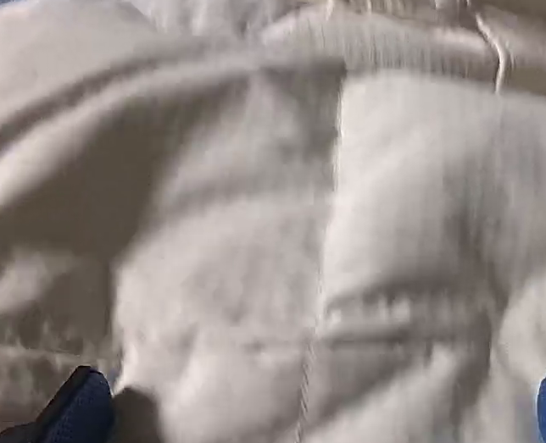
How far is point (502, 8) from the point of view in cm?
21.9

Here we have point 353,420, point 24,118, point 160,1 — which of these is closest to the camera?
point 353,420

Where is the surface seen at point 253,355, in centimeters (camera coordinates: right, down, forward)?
(-0.5, 2.9, 11.3)

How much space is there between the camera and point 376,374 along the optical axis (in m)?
0.111

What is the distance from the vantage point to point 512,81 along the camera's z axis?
0.212 meters

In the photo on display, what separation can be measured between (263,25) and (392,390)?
0.492ft

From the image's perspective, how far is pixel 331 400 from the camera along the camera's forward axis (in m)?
0.108

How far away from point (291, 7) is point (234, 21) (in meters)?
0.031

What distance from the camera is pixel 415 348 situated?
11.5cm

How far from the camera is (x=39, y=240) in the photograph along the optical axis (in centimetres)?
12.4

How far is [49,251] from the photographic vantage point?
0.124m

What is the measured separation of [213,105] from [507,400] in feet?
0.363

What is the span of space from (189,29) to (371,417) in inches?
6.07

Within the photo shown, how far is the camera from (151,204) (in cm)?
13.6

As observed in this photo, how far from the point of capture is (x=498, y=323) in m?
0.123

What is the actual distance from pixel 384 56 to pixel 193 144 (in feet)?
0.319

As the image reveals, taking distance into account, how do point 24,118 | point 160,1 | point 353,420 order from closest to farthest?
1. point 353,420
2. point 24,118
3. point 160,1

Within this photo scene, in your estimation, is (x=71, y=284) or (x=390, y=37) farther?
(x=390, y=37)

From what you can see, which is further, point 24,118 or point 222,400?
point 24,118

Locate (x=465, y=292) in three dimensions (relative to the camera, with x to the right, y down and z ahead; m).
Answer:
(0.047, 0.018, 0.123)

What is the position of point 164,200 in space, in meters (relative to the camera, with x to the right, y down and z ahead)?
(-0.029, -0.006, 0.136)
